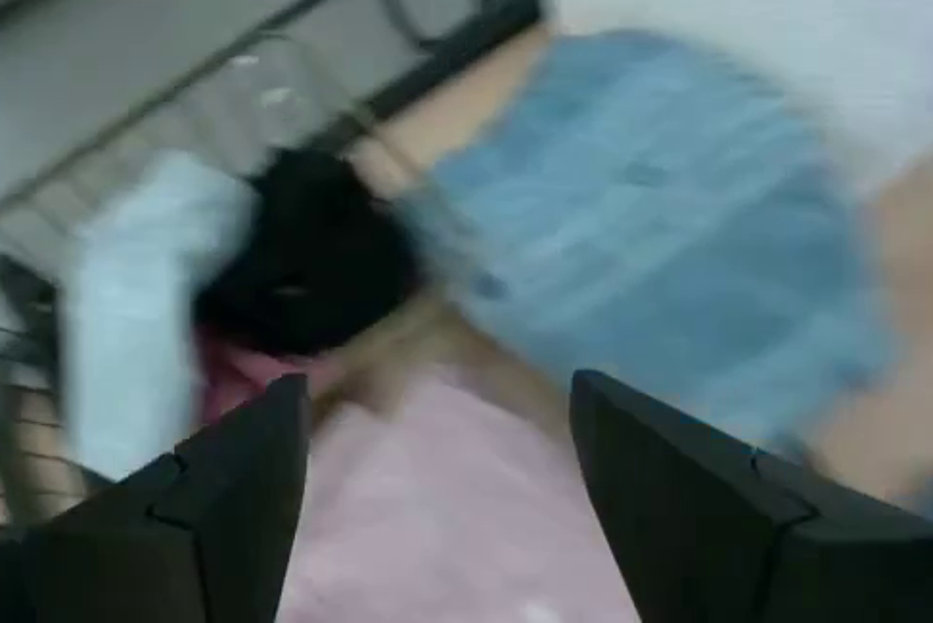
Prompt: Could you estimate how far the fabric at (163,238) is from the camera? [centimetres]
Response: The camera is 35.8 cm from the fabric at (163,238).

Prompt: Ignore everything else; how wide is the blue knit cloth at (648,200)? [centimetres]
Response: roughly 16.8 cm

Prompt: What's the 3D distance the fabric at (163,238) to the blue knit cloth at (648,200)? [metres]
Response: approx 0.263 m

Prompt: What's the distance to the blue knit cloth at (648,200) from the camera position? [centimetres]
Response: Approximately 30.5 cm.

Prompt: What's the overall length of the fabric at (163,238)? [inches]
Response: It comes to about 7.9 in.

